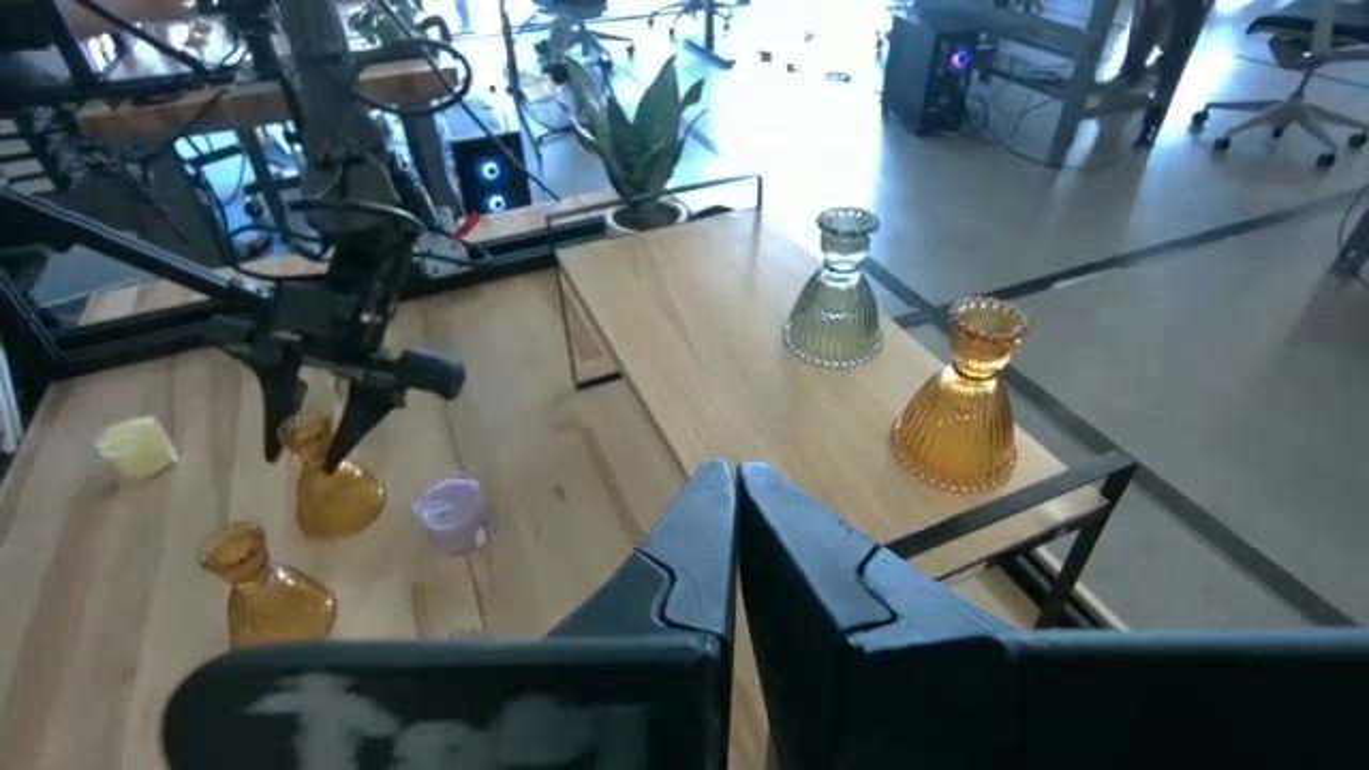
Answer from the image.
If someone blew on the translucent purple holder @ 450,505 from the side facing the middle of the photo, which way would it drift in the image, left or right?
left
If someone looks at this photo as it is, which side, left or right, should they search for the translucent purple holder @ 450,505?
left
